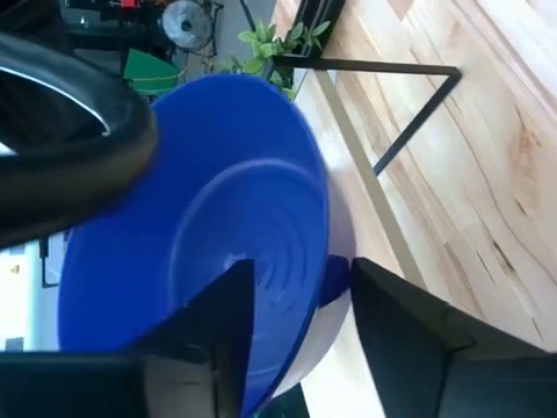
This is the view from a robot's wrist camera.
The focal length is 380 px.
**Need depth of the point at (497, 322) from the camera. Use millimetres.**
Depth: 327mm.

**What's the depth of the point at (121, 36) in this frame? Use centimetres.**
The depth is 434.2cm.

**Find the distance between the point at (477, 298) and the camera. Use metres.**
It's about 0.345m away.

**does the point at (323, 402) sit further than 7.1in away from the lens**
yes

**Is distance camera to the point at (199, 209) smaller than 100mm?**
no

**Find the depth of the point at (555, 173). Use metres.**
Somewhere near 0.273m.

